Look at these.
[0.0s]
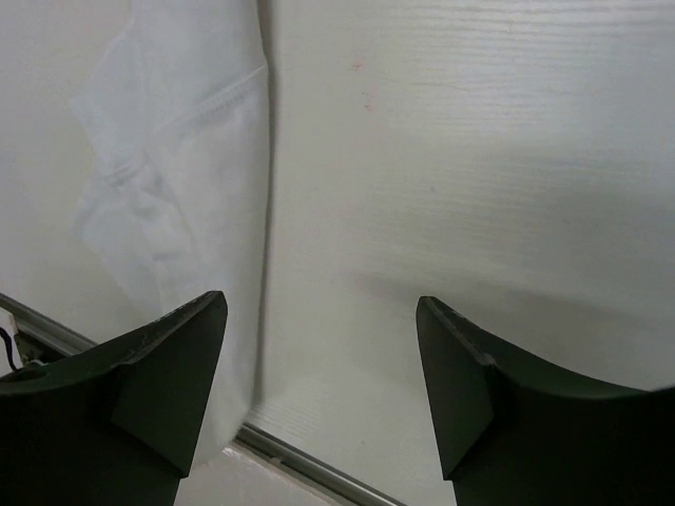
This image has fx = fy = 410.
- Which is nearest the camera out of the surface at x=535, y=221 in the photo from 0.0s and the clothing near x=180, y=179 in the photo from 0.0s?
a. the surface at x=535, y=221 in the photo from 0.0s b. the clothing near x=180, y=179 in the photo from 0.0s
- a.
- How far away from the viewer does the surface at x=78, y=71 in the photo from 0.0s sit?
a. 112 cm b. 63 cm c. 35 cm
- c.
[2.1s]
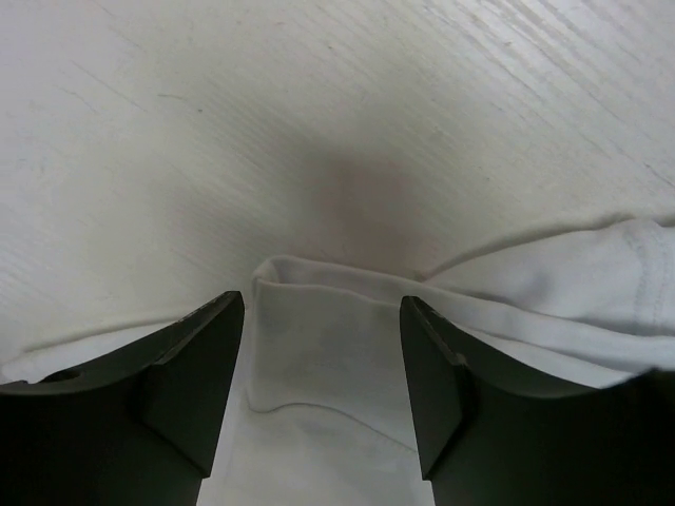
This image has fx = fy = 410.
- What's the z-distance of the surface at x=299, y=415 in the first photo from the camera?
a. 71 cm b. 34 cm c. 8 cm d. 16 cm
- b.
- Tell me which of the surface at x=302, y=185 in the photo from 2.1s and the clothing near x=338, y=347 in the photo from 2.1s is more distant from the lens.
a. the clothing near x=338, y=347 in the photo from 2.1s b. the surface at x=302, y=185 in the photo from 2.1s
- a.
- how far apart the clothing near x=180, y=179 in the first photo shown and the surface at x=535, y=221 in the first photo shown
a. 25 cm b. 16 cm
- a.
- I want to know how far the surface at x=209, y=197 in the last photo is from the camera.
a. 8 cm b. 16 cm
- b.
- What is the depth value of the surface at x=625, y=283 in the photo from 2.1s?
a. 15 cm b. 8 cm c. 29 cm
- a.
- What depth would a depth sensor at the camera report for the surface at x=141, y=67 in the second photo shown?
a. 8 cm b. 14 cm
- b.
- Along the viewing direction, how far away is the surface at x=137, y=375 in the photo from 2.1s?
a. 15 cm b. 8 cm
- b.
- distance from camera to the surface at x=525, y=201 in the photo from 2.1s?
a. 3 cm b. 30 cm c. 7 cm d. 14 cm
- d.
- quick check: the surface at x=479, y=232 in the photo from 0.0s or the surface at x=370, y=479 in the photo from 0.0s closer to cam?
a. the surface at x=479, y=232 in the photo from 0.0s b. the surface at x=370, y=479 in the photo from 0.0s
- a.
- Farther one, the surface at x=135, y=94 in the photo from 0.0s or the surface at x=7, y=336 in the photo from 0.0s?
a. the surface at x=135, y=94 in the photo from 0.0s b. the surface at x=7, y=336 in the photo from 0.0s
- b.
